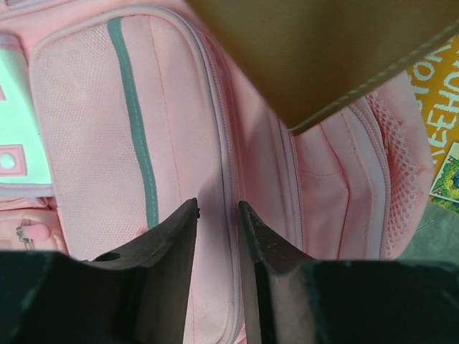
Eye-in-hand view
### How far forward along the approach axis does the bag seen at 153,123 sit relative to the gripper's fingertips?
4.7cm.

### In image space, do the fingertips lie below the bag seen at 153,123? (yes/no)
Yes.

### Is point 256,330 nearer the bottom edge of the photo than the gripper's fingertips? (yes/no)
Yes.

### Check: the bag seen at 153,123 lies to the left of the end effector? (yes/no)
Yes.

